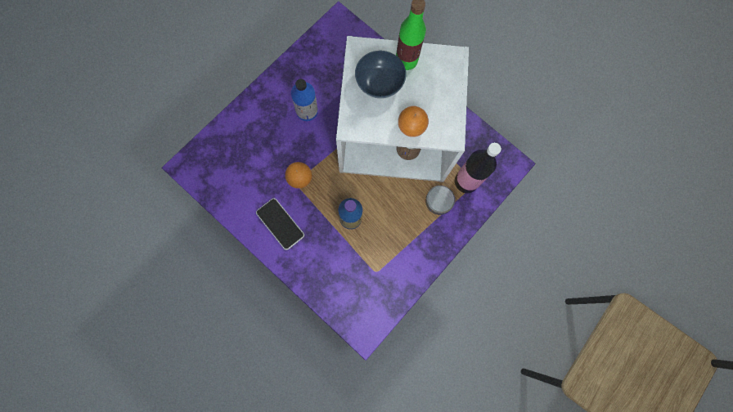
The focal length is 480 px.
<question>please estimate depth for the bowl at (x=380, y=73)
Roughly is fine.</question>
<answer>approximately 123 cm</answer>
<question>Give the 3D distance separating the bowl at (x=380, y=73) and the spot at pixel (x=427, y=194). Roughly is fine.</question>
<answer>approximately 39 cm</answer>
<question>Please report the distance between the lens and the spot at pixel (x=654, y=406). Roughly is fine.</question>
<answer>approximately 168 cm</answer>
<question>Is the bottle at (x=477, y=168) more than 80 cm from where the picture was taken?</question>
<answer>yes</answer>
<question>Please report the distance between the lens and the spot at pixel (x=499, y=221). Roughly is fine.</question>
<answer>approximately 228 cm</answer>
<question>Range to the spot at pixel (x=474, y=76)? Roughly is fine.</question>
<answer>approximately 244 cm</answer>
